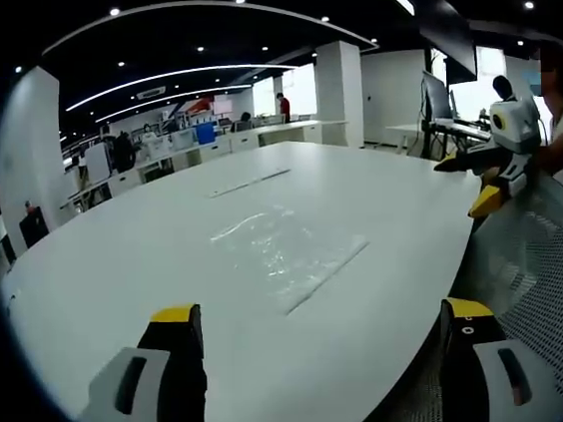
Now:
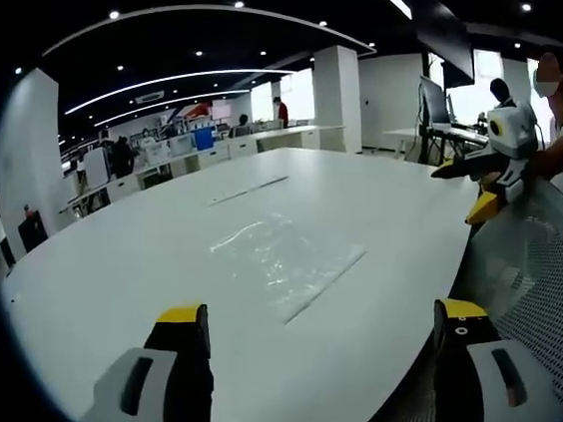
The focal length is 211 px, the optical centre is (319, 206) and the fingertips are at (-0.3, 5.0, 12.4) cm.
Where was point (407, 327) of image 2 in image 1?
[409, 320]
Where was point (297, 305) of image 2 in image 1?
[299, 296]
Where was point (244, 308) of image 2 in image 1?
[244, 300]
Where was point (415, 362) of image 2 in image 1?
[417, 356]
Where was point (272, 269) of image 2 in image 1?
[273, 260]
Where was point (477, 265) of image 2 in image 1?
[479, 260]
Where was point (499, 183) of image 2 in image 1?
[502, 176]
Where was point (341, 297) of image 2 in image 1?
[343, 288]
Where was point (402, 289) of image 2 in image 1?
[404, 282]
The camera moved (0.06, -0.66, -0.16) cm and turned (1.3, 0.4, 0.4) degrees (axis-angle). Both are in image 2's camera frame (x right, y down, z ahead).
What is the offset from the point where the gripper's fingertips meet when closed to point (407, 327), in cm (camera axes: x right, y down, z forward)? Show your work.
Match in image 1: (409, 320)
Lens distortion: too large to triangulate
Estimated depth ≈ 19.0 cm
Right of the camera ≈ 9.8 cm
Down from the camera ≈ 13.3 cm
Offset = (right, down, depth) - fingertips = (9.8, 13.3, 19.0) - (-0.3, 5.0, 12.4) = (10.1, 8.3, 6.6) cm
If I closed now, would that point be between the fingertips? no
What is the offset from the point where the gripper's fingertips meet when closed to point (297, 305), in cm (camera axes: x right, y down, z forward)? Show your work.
Match in image 1: (299, 296)
Lens distortion: small
With the camera's turn undone = (299, 296) rotated by (-1.3, -0.4, -0.4) degrees = (298, 302)
Parallax in y = 302 - 305 = -3 px, too small to triangulate
Estimated depth ≈ 23.6 cm
Right of the camera ≈ -2.6 cm
Down from the camera ≈ 12.0 cm
Offset = (right, down, depth) - fingertips = (-2.6, 12.0, 23.6) - (-0.3, 5.0, 12.4) = (-2.3, 7.0, 11.2) cm
If I closed now, would that point be between the fingertips? no
